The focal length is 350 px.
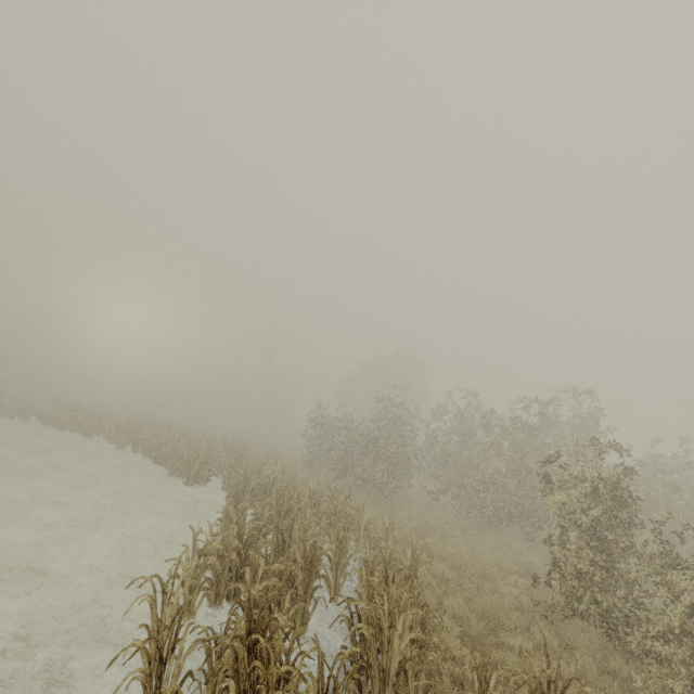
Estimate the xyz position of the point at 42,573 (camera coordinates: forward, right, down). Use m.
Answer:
(8.03, -7.04, 5.23)

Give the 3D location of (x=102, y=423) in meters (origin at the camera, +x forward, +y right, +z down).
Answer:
(25.17, -17.74, 5.55)

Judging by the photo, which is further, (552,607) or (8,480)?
(8,480)

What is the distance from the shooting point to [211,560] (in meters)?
6.70

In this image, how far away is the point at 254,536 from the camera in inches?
303

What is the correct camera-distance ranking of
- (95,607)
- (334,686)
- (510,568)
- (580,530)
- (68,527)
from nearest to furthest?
1. (334,686)
2. (95,607)
3. (580,530)
4. (68,527)
5. (510,568)

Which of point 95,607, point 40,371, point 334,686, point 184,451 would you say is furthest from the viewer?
point 40,371

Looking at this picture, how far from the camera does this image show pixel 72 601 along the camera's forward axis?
23.7ft

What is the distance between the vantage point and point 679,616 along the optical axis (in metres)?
5.40

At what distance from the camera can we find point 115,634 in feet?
20.8

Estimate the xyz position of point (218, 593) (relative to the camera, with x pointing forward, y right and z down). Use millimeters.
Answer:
(7047, -2610, 5010)

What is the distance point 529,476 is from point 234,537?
43.6 feet

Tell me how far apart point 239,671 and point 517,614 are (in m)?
6.90

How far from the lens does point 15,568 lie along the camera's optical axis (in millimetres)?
8008

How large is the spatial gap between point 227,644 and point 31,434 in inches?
1137

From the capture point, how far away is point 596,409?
637 inches

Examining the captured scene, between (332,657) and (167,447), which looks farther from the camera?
(167,447)

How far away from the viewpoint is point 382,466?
1878 centimetres

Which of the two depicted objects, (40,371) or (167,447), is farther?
(40,371)

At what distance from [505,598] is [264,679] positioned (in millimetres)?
8013

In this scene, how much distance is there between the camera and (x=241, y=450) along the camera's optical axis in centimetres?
1969

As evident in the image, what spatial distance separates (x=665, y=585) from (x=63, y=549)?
13.7 metres

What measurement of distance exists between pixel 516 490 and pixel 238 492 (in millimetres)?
11280
